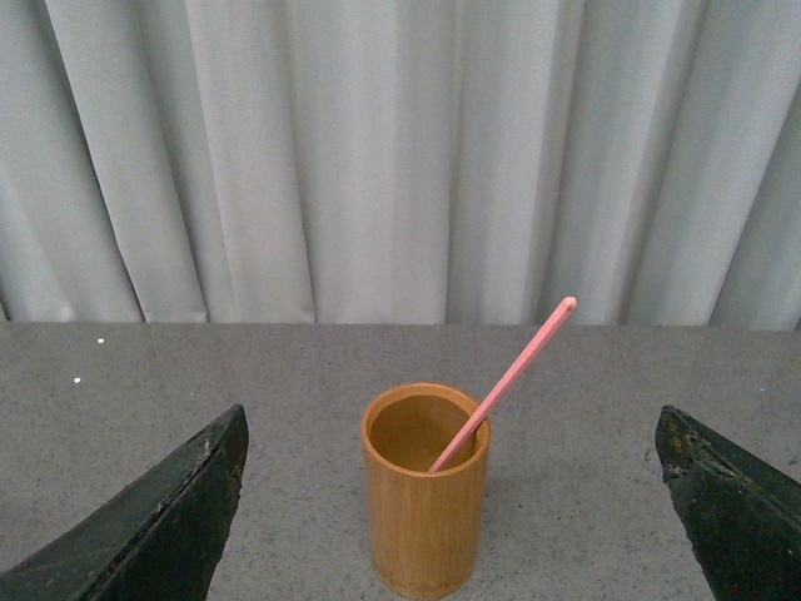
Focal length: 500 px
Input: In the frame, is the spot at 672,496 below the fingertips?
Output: yes
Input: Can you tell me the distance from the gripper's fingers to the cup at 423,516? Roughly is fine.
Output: 22cm
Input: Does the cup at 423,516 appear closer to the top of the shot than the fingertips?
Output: no
